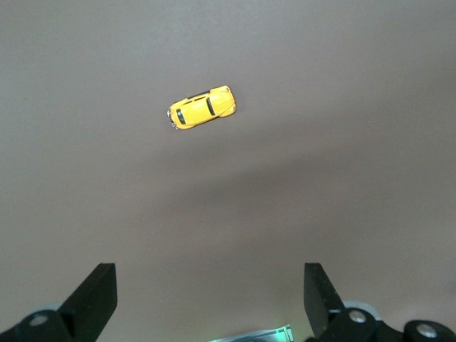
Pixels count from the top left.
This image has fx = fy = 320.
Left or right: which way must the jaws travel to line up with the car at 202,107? left
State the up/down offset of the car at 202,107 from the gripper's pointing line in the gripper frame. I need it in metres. 0.095 m up
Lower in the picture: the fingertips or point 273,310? point 273,310
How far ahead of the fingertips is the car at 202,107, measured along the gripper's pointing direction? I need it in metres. 0.344 m
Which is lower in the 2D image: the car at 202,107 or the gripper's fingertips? the gripper's fingertips
